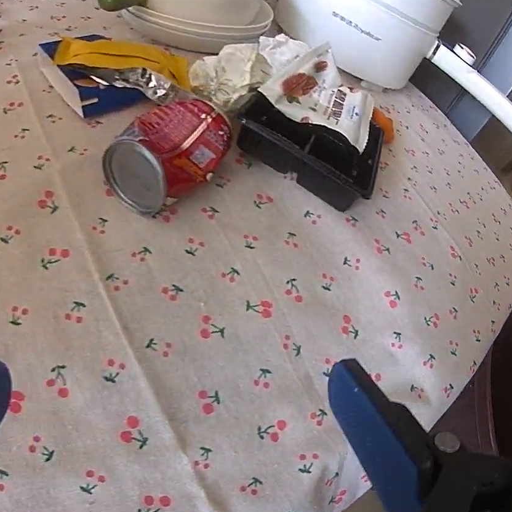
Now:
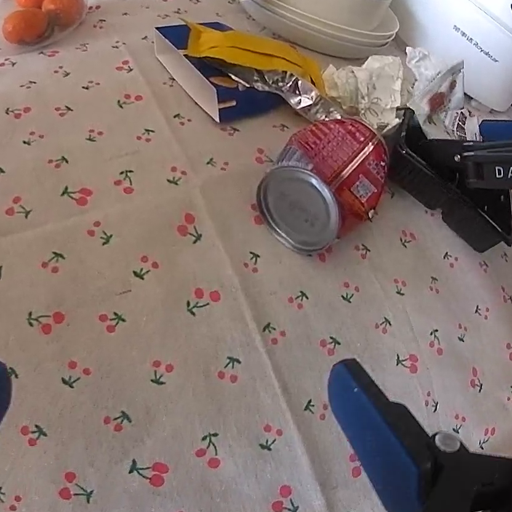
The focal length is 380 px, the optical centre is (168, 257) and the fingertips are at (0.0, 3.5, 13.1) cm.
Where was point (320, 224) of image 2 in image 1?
[155, 188]
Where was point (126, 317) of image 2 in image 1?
out of view
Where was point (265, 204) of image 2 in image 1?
[112, 177]
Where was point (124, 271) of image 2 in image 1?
out of view
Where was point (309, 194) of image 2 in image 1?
[141, 163]
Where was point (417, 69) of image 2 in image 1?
[270, 55]
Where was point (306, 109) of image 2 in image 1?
[162, 99]
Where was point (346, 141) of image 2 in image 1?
[187, 118]
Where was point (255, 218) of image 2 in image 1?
[106, 191]
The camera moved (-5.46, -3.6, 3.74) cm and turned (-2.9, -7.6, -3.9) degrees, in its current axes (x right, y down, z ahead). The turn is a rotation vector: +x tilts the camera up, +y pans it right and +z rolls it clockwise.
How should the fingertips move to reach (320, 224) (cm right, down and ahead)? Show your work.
Same point in image 1: (155, 188)
Lens distortion: too large to triangulate
Depth by eye ~ 18.3 cm
Right of the camera ~ 7.8 cm
Down from the camera ~ -1.7 cm
Offset = (right, down, depth) - fingertips = (7.8, -1.7, 18.3) - (0.0, 3.5, 13.1) = (7.8, -5.2, 5.2) cm
Between the fingers? no
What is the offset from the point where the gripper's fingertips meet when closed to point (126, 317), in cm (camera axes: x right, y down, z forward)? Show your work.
Same point in image 1: out of view, so can't triangulate
Depth by eye ~ 18.1 cm
Right of the camera = (x - centre x) * depth / focal length = (126 - 168) * 18.1 / 380 = -2.0 cm
Down from the camera = (y - centre y) * depth / focal length = (317 - 257) * 18.1 / 380 = 2.9 cm
Offset = (right, down, depth) - fingertips = (-2.0, 2.9, 18.1) - (0.0, 3.5, 13.1) = (-2.0, -0.6, 5.0) cm
Between the fingers? no
